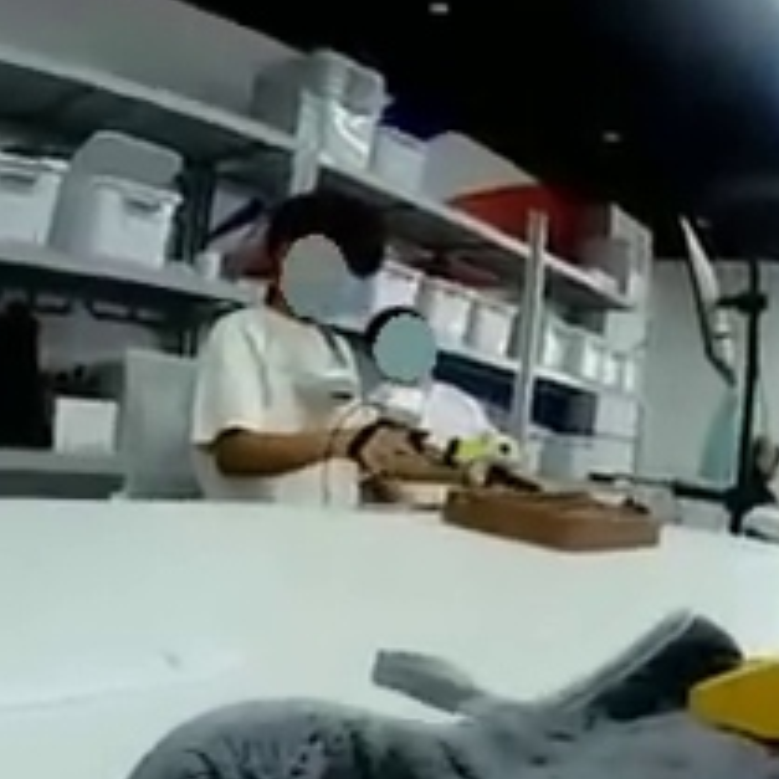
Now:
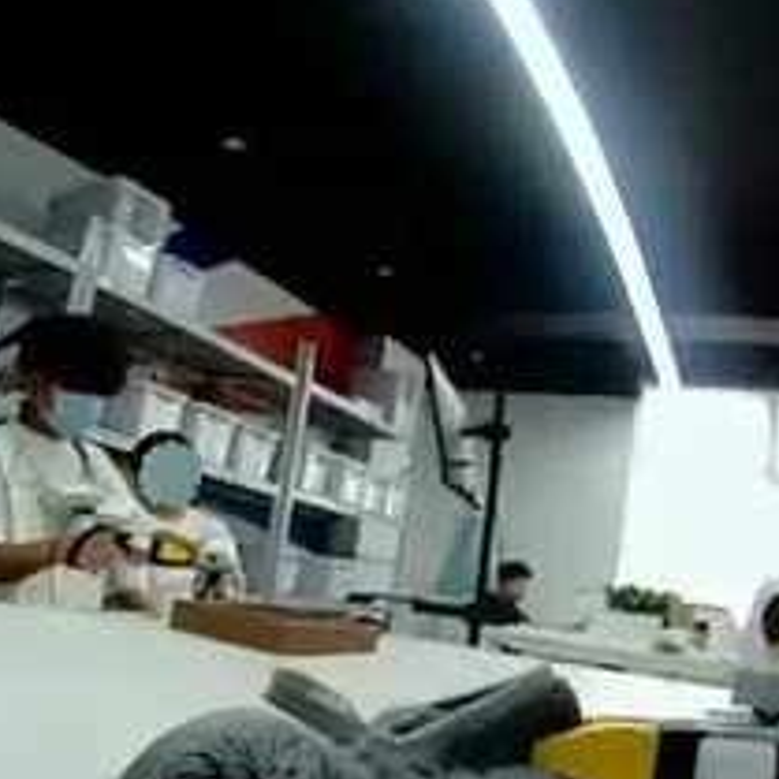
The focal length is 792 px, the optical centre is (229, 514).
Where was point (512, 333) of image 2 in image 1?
[742, 198]
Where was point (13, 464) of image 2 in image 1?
[267, 348]
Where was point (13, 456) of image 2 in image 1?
[266, 340]
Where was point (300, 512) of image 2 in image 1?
[540, 389]
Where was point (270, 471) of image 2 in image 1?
[509, 346]
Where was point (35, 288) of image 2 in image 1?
[250, 171]
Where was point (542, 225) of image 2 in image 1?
[763, 83]
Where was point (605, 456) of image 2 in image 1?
out of view
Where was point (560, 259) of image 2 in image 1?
out of view
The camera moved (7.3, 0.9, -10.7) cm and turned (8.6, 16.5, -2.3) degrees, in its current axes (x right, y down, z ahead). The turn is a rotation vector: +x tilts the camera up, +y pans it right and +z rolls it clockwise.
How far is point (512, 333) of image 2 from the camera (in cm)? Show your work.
Same point in image 1: (742, 198)
Lens distortion: too large to triangulate
Depth by eye ≈ 535.3 cm
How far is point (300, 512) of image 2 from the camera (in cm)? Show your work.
Same point in image 1: (540, 389)
Lens distortion: too large to triangulate
Depth by eye ≈ 459.0 cm
